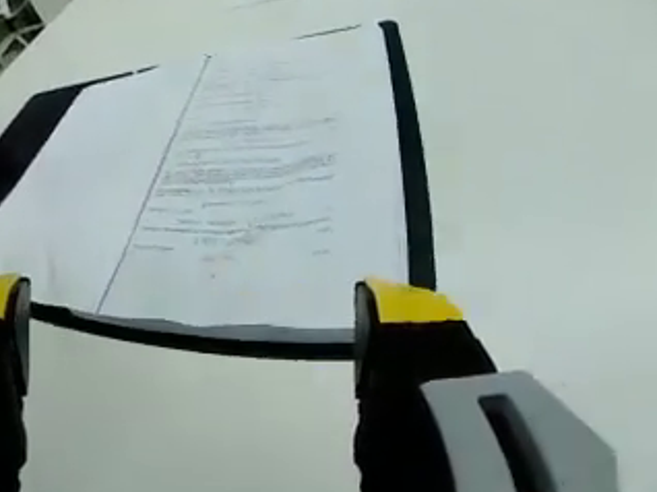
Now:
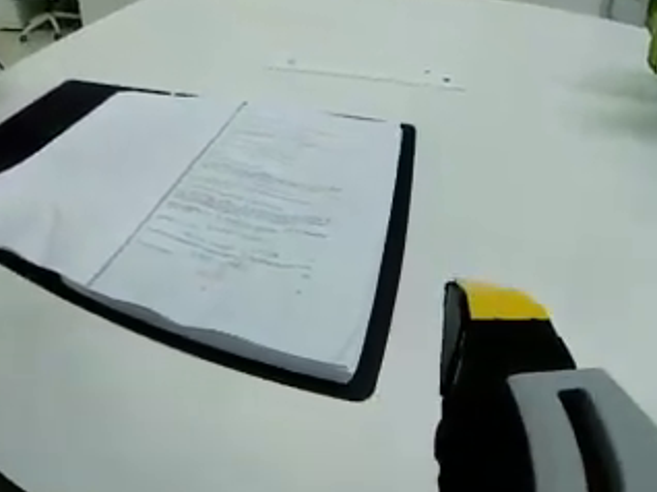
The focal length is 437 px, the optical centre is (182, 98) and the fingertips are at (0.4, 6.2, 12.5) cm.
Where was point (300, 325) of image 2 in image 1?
[330, 289]
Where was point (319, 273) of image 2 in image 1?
[338, 222]
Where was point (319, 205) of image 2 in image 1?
[316, 142]
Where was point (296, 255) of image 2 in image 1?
[306, 208]
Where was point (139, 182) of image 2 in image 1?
[123, 180]
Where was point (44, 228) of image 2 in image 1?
[42, 262]
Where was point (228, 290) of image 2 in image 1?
[241, 271]
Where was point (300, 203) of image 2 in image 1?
[296, 146]
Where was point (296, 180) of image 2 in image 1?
[285, 122]
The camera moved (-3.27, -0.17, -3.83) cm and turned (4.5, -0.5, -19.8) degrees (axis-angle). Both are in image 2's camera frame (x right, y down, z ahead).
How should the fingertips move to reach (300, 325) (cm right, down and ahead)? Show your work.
Same point in image 1: (330, 289)
Lens distortion: too large to triangulate
Depth ≈ 23.2 cm
Right of the camera ≈ 7.1 cm
Down from the camera ≈ 13.7 cm
From the fingertips = (right, down, depth) - fingertips = (7.1, 13.7, 23.2) - (0.4, 6.2, 12.5) = (6.7, 7.5, 10.7) cm
Is that point where the fingertips would close? no
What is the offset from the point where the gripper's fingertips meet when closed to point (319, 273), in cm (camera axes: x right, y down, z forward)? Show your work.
Same point in image 1: (338, 222)
Lens distortion: too large to triangulate
Depth ≈ 26.7 cm
Right of the camera ≈ 9.2 cm
Down from the camera ≈ 11.8 cm
From the fingertips = (right, down, depth) - fingertips = (9.2, 11.8, 26.7) - (0.4, 6.2, 12.5) = (8.8, 5.6, 14.2) cm
Is that point where the fingertips would close? no
